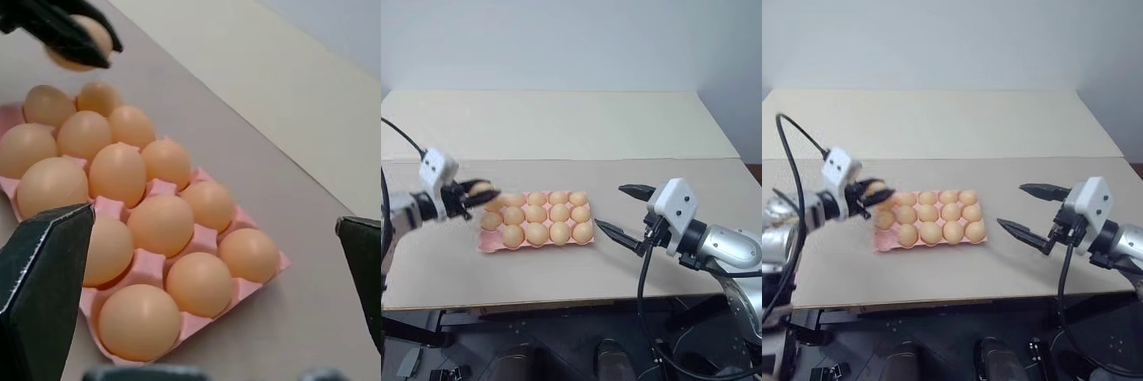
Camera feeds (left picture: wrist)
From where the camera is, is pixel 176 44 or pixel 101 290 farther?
pixel 176 44

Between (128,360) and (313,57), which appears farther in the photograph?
(313,57)

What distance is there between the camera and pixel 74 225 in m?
0.085

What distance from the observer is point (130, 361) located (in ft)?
0.654

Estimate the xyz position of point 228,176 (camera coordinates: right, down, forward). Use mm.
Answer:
(36, -13, 377)

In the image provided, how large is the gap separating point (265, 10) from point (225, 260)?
72.3 centimetres

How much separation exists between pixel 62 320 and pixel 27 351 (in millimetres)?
14

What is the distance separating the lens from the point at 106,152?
0.907ft

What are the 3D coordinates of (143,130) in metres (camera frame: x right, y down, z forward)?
(-0.037, -0.048, 0.322)

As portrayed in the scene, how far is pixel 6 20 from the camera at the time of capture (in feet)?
0.942

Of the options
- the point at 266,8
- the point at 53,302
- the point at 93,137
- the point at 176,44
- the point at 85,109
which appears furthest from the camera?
the point at 266,8

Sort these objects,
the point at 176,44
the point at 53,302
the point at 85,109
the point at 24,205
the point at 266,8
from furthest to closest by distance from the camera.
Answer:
the point at 266,8 > the point at 176,44 > the point at 85,109 > the point at 24,205 > the point at 53,302

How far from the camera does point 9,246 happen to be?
0.224ft

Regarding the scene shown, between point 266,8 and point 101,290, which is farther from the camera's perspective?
point 266,8

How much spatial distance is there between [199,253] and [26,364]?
7.17 inches

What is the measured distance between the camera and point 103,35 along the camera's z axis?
0.318m

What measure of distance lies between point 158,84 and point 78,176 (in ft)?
0.850

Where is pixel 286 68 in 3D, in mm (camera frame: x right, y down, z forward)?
(152, -194, 633)

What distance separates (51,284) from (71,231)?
1.4cm

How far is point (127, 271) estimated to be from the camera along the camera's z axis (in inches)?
9.09

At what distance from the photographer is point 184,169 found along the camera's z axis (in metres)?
0.302

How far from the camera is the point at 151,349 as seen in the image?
0.199 meters

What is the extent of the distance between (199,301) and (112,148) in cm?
12.3
